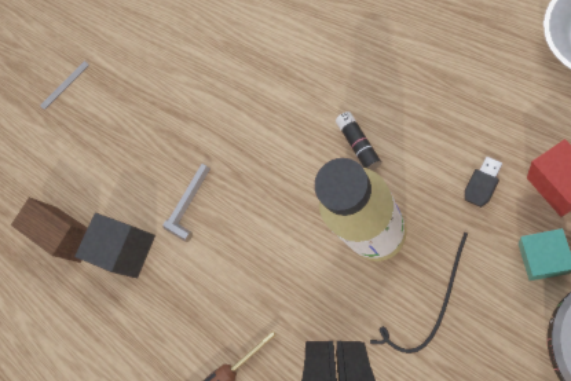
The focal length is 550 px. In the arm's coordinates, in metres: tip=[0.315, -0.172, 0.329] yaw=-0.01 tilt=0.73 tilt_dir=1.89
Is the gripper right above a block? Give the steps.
Block: at (564, 178)
Spot straight below the gripper: (409, 353)
Offset right in the image ≈ 0.108 m
Offset up in the image ≈ 0.106 m
Image right, in the arm's axes = (cos(yaw), sin(yaw)) = (cos(-0.01), sin(-0.01)) = (1.000, -0.010)
Image up, in the arm's axes = (-sin(yaw), cos(yaw)) = (0.010, 1.000)
Move = offset right * image right + offset up * image up = 0.108 * (1.000, -0.010) + 0.106 * (0.010, 1.000) = (0.109, 0.105) m
New position = tip + move = (0.315, -0.172) + (0.109, 0.105) = (0.424, -0.067) m
Distance to move = sqrt(0.109^2 + 0.105^2) = 0.151 m
Lined up (within 0.02 m)? 0.151 >= 0.02, so no
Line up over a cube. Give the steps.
Cube: at (546, 255)
Spot straight below the gripper: (409, 353)
Offset right in the image ≈ 0.092 m
Offset up in the image ≈ 0.059 m
Image right, in the arm's axes = (cos(yaw), sin(yaw)) = (cos(-0.01), sin(-0.01)) = (1.000, -0.010)
Image up, in the arm's axes = (-sin(yaw), cos(yaw)) = (0.010, 1.000)
Move = offset right * image right + offset up * image up = 0.092 * (1.000, -0.010) + 0.059 * (0.010, 1.000) = (0.093, 0.058) m
New position = tip + move = (0.315, -0.172) + (0.093, 0.058) = (0.408, -0.114) m
Distance to move = sqrt(0.093^2 + 0.058^2) = 0.110 m
Lined up before the move (within 0.02 m)? 0.110 >= 0.02, so no
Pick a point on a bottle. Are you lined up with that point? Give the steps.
Bottle: at (359, 209)
Spot straight below the gripper: (409, 353)
Offset right in the image ≈ -0.012 m
Offset up in the image ≈ 0.073 m
Image right, in the arm's axes = (cos(yaw), sin(yaw)) = (cos(-0.01), sin(-0.01)) = (1.000, -0.010)
Image up, in the arm's axes = (-sin(yaw), cos(yaw)) = (0.010, 1.000)
Move = offset right * image right + offset up * image up = -0.012 * (1.000, -0.010) + 0.073 * (0.010, 1.000) = (-0.011, 0.073) m
New position = tip + move = (0.315, -0.172) + (-0.011, 0.073) = (0.304, -0.099) m
Distance to move = sqrt((-0.011)^2 + 0.073^2) = 0.074 m
Lined up (within 0.02 m)? 0.074 >= 0.02, so no
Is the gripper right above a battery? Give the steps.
Battery: at (358, 140)
Spot straight below the gripper: (409, 353)
Offset right in the image ≈ -0.029 m
Offset up in the image ≈ 0.155 m
Image right, in the arm's axes = (cos(yaw), sin(yaw)) = (cos(-0.01), sin(-0.01)) = (1.000, -0.010)
Image up, in the arm's axes = (-sin(yaw), cos(yaw)) = (0.010, 1.000)
Move = offset right * image right + offset up * image up = -0.029 * (1.000, -0.010) + 0.155 * (0.010, 1.000) = (-0.027, 0.155) m
New position = tip + move = (0.315, -0.172) + (-0.027, 0.155) = (0.288, -0.017) m
Distance to move = sqrt((-0.027)^2 + 0.155^2) = 0.157 m
Lined up (within 0.02 m)? 0.157 >= 0.02, so no
